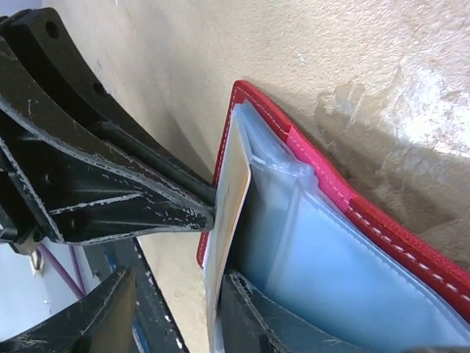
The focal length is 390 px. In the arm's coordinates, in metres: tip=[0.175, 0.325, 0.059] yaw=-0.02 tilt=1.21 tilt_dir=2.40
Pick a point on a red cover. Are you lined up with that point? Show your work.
Red cover: at (454, 284)
Where the gripper would land if lowered straight down: (268, 258)
Error right in the picture ≈ 0.080 m
Error up in the picture ≈ 0.017 m (measured in the arm's xy plane; from this camera angle, the point appears below the landing spot)
Picture right, in the arm's axes = (cos(yaw), sin(yaw)) = (cos(-0.02), sin(-0.02)) = (1.000, -0.020)
Picture up, in the arm's axes = (-sin(yaw), cos(yaw)) = (0.020, 1.000)
Move = error right · picture right + error up · picture up = 0.080 · (1.000, -0.020) + 0.017 · (0.020, 1.000) = (0.080, 0.015) m
Goal = tip + move = (0.175, 0.325) + (0.080, 0.015) = (0.255, 0.340) m
Distance to move = √(0.080² + 0.015²) = 0.081 m
Lined up (within 0.02 m)? 0.081 ≥ 0.02, so no
